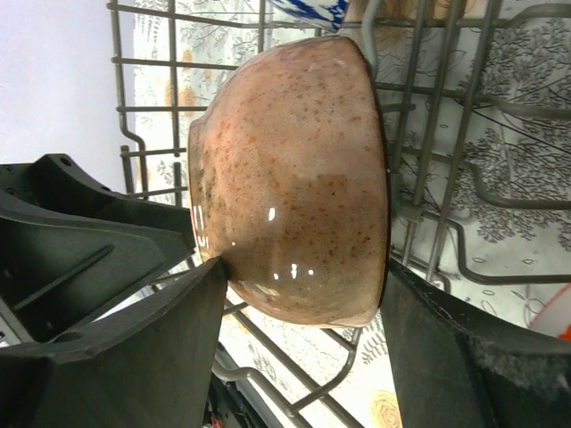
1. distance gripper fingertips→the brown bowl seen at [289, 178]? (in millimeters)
~42 mm.
